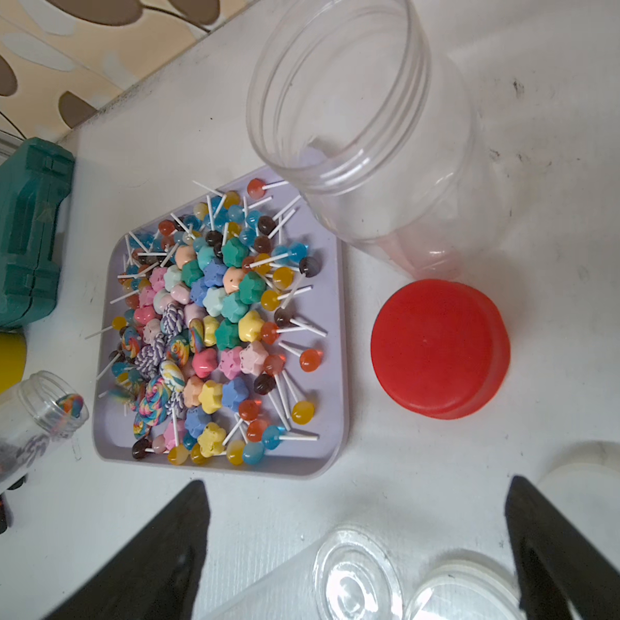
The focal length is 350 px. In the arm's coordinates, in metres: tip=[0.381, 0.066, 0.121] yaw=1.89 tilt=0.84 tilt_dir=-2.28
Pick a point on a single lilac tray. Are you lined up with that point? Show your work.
Single lilac tray: at (220, 465)
Spot straight below the gripper: (450, 447)
Offset right in the picture ≈ -0.170 m
Offset up in the picture ≈ -0.025 m
Picture right, in the arm's axes = (cos(yaw), sin(yaw)) = (cos(1.89), sin(1.89)) = (-0.314, 0.949)
Picture up, in the arm's axes = (-sin(yaw), cos(yaw)) = (-0.949, -0.314)
Move = offset right × picture right + offset up × picture up = -0.170 × (-0.314, 0.949) + (-0.025) × (-0.949, -0.314) = (0.077, -0.153) m
Goal = tip + move = (0.381, 0.066) + (0.077, -0.153) = (0.458, -0.087) m
Distance to move = √(0.077² + (-0.153)²) = 0.171 m
Lined up (within 0.02 m)? 0.171 ≥ 0.02, so no
